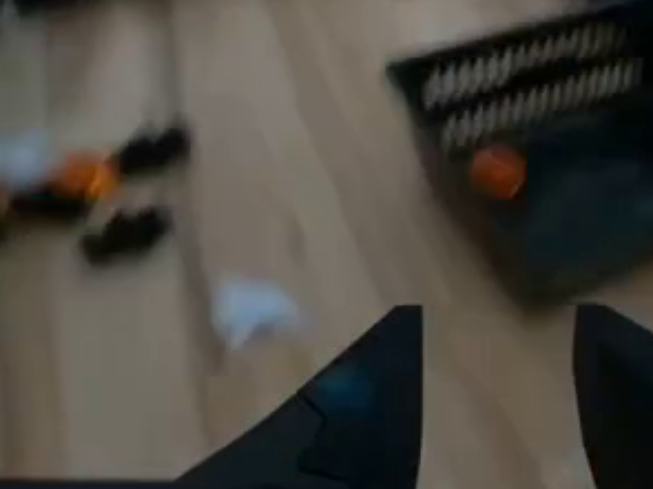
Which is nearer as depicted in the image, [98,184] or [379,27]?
[98,184]

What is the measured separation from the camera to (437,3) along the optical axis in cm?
39.5

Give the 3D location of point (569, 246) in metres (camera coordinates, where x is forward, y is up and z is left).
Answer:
(0.276, -0.001, -0.097)

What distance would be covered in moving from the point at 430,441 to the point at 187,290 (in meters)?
0.107

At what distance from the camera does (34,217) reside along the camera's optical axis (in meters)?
0.307

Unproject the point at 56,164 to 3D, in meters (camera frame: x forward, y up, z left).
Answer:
(0.321, 0.034, 0.113)

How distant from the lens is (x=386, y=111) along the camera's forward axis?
1.106ft

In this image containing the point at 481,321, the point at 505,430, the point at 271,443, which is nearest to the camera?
the point at 271,443

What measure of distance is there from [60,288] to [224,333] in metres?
0.067

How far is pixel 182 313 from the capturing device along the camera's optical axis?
27.2 cm

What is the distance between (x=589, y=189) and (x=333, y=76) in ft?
0.455

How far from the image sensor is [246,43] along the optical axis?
379mm

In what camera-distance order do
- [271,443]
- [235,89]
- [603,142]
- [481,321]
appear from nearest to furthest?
[271,443]
[481,321]
[603,142]
[235,89]

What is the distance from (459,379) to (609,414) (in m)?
0.162

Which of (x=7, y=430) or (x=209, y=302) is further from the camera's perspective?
(x=209, y=302)

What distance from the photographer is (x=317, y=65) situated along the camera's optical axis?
0.363 m

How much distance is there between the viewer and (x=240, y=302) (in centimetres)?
27.2

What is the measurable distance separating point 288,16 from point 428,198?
15.3cm

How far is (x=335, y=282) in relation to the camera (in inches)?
10.88

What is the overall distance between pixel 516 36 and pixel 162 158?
0.162 m

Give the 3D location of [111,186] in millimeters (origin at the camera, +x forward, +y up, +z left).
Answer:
(316, 25, 89)

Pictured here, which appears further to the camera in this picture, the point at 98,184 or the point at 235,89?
the point at 235,89

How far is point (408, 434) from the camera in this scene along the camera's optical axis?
86 millimetres
